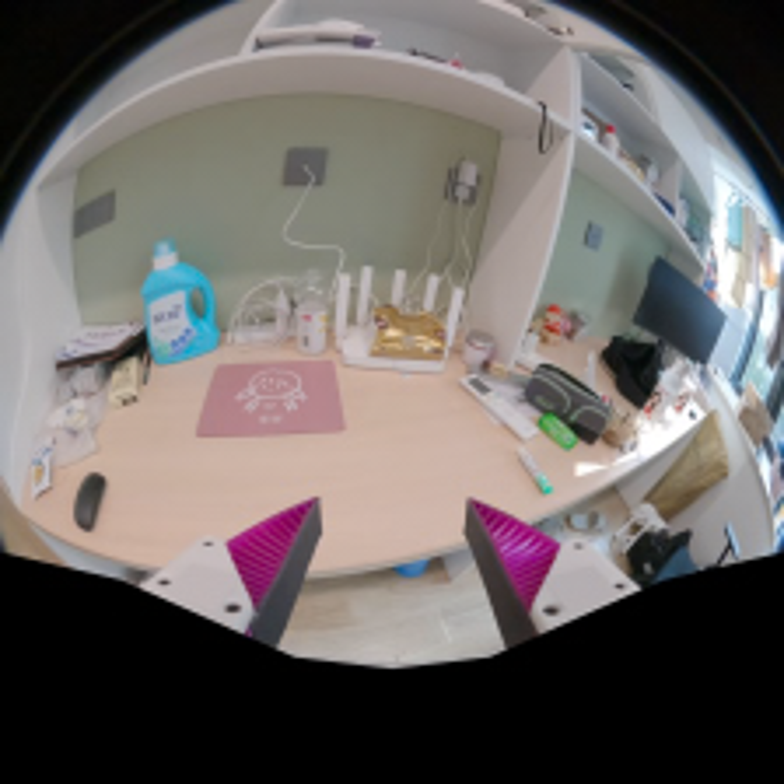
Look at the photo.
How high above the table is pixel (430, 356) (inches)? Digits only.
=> 1.8
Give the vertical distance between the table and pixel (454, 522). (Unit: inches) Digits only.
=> 0.0
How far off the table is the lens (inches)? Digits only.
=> 14.4
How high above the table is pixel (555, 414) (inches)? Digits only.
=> 1.1
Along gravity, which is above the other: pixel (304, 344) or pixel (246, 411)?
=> pixel (304, 344)
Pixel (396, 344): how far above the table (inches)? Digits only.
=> 2.5
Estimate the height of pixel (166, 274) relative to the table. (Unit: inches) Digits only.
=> 8.2
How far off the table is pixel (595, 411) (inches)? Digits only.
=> 3.0
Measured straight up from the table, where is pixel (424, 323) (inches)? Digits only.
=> 4.3
